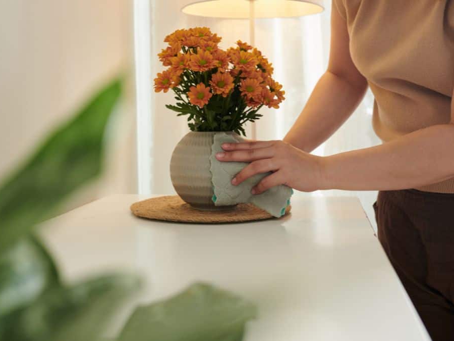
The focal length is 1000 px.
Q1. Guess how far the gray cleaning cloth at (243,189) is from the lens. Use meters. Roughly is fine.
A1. 1.73 meters from the camera.

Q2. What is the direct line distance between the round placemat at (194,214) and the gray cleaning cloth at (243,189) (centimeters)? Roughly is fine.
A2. About 11 centimeters, straight-line.

